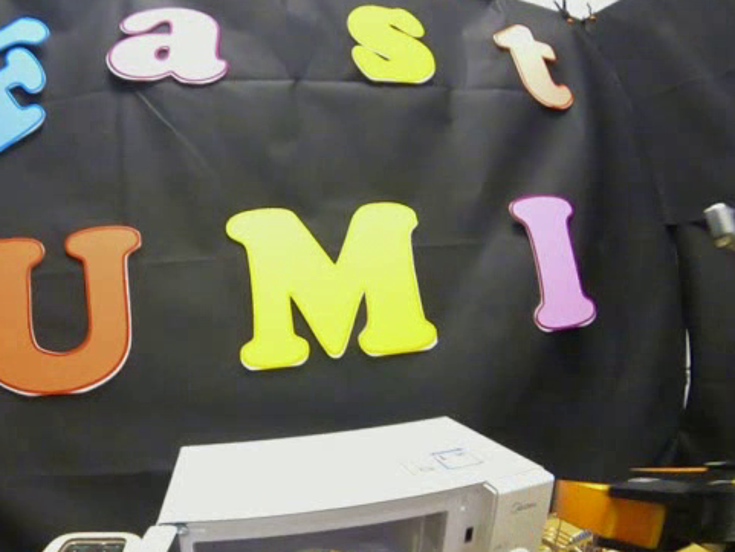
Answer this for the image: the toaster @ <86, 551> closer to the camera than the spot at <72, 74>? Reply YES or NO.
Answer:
YES
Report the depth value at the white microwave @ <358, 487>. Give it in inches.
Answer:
about 16.5 inches
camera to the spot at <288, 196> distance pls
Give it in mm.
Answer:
about 778 millimetres
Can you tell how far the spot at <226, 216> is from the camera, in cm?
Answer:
about 73.6 centimetres
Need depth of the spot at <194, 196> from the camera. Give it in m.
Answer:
about 0.722 metres
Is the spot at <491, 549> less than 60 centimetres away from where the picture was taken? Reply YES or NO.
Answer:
YES
